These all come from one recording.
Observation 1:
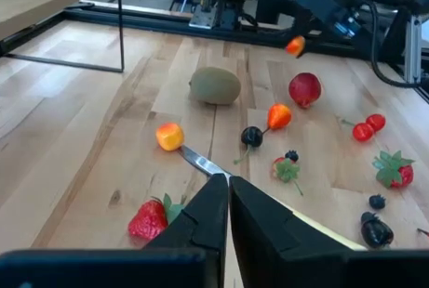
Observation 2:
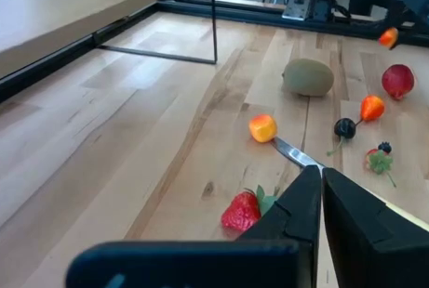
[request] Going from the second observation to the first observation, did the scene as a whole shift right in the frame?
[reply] No
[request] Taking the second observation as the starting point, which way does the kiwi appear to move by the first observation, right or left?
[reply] Left
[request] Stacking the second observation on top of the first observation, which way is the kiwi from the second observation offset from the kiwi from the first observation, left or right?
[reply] Right
